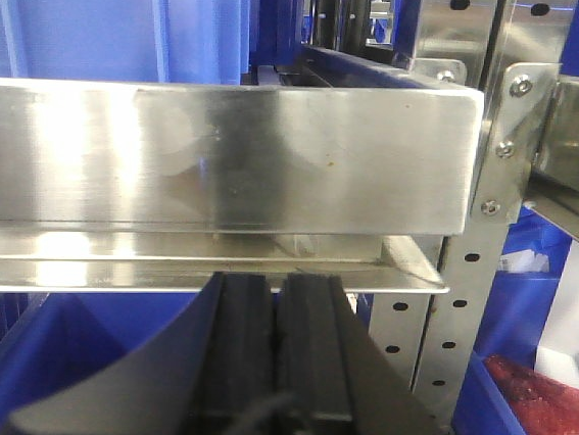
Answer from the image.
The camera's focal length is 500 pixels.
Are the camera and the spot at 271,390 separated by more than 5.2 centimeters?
Yep.
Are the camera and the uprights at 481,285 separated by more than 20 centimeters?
Yep.
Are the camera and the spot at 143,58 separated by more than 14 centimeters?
Yep.
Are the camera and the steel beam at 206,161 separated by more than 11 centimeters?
Yep.
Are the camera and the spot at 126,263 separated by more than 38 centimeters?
Nope.
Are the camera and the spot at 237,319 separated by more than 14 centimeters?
Nope.
